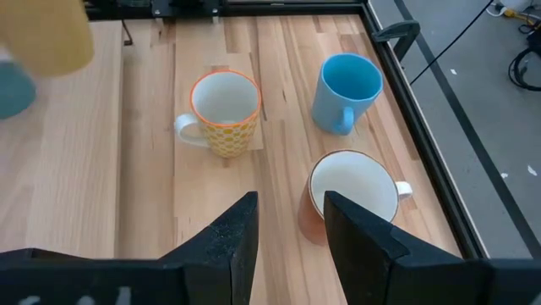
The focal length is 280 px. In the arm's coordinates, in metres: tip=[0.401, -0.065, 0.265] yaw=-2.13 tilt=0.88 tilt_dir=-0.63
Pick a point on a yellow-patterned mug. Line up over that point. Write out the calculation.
Yellow-patterned mug: pixel (224, 110)
Spot straight below the gripper: (262, 275)
Error right in the picture: about -0.061 m
Error up in the picture: about 0.207 m
Picture right, in the arm's axes = (cos(yaw), sin(yaw)) = (cos(-2.13), sin(-2.13)) = (-0.531, -0.848)
Picture up, in the arm's axes = (-sin(yaw), cos(yaw)) = (0.848, -0.531)
Move = error right * picture right + error up * picture up = -0.061 * (-0.531, -0.848) + 0.207 * (0.848, -0.531) = (0.208, -0.058) m
Target = tip + move = (0.401, -0.065) + (0.208, -0.058) = (0.609, -0.123) m
Distance to move = sqrt(0.208^2 + (-0.058)^2) = 0.216 m
Lined up before the move (within 0.02 m)? 0.216 >= 0.02, so no
